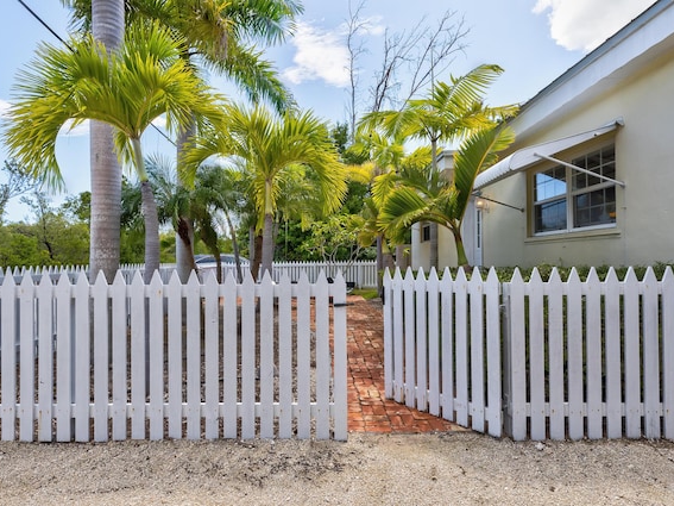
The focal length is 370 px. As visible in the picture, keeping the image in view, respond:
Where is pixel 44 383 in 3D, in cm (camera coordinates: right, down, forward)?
(-239, 107, 292)

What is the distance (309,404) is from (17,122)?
382 centimetres

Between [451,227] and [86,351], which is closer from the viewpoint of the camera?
[86,351]

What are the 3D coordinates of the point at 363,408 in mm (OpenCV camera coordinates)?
(252, 1516, 3587)

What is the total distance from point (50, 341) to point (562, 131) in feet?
26.3

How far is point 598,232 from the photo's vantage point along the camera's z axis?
598 centimetres

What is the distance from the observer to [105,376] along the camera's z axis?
9.64 ft

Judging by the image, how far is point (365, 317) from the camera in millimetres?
8982

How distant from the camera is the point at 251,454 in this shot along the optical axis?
2.77 m

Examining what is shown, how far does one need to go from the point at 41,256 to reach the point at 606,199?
17.1 metres

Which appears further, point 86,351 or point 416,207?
point 416,207

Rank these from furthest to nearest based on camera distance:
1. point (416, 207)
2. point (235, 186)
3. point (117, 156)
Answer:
point (235, 186)
point (416, 207)
point (117, 156)

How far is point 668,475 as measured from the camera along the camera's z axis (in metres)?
2.58

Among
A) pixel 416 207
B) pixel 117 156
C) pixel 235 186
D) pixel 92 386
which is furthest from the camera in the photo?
pixel 235 186

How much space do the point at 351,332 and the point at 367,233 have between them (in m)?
3.89

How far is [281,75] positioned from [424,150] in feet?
15.9

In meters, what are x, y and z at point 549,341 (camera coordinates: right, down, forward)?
(1.77, 0.73, 3.12)

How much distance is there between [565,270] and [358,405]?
356cm

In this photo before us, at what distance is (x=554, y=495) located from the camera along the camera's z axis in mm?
2355

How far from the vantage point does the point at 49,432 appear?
114 inches

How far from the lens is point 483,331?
3213 millimetres

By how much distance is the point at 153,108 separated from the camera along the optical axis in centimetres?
380

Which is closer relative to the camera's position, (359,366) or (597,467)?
(597,467)
